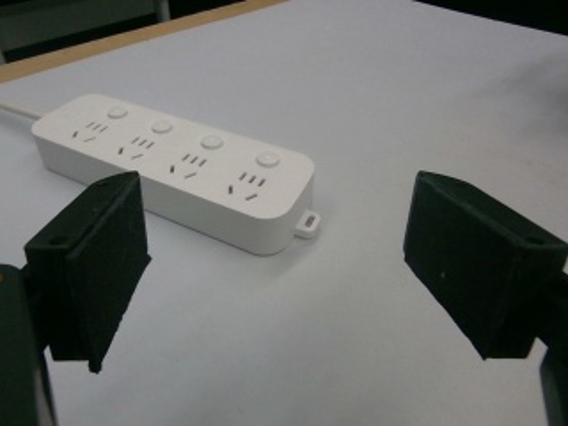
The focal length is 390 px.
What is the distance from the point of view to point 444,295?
0.320 ft

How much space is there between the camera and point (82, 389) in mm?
168

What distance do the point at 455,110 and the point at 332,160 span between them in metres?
0.151

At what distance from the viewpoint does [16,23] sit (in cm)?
142.0

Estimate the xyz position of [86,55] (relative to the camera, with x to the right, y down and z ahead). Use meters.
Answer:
(-0.255, -0.202, 0.473)

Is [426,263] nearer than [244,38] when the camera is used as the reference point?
Yes

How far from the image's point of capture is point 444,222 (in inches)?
3.79

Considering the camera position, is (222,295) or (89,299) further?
(222,295)

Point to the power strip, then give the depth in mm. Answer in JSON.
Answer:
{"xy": [176, 167], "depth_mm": 240}

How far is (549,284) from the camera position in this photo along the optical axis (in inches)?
3.13

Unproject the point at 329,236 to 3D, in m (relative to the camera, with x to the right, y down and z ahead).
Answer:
(0.028, 0.015, 0.249)

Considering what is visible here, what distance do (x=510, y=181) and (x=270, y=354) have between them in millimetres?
228

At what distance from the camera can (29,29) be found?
1.463 meters

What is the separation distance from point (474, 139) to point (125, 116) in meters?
0.288

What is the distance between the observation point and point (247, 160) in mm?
250

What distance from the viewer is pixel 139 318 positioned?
0.197 meters

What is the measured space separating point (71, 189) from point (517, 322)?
0.273 metres

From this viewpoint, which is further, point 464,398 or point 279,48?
point 279,48
